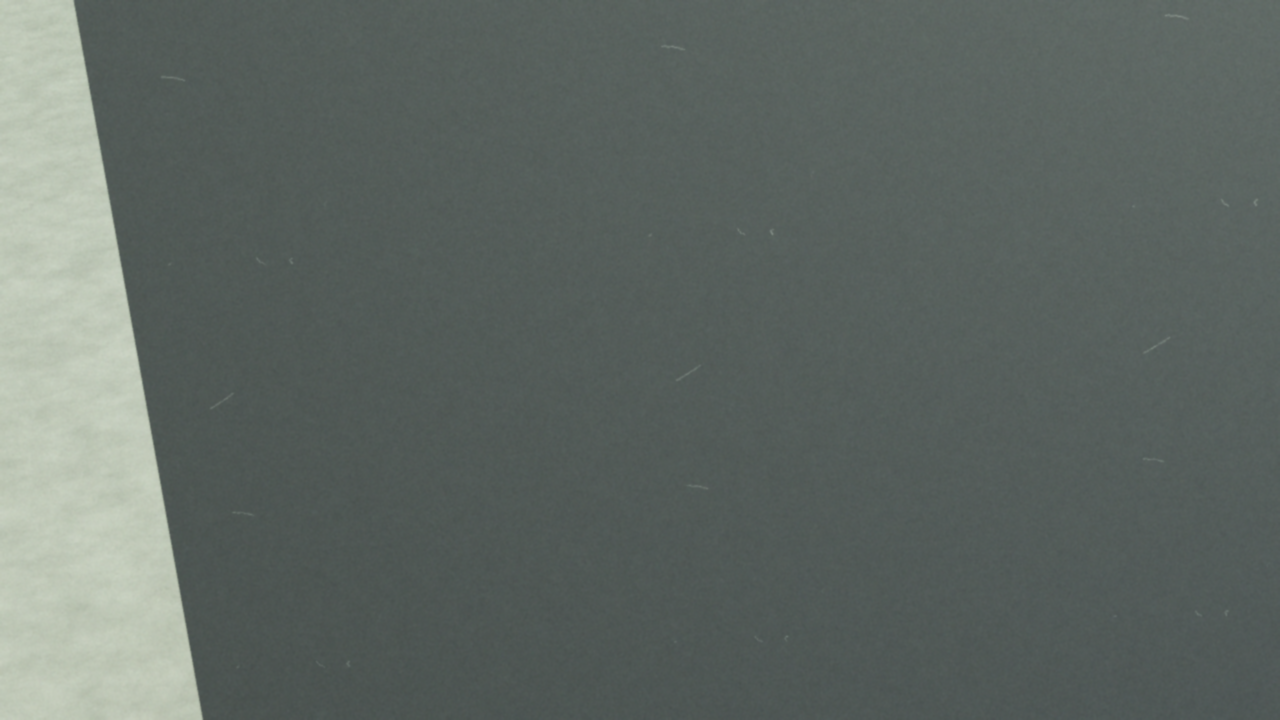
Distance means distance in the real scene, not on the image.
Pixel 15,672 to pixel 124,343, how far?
Approx. 87cm
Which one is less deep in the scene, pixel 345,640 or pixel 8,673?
Pixel 345,640
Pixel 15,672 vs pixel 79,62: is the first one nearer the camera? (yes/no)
Yes
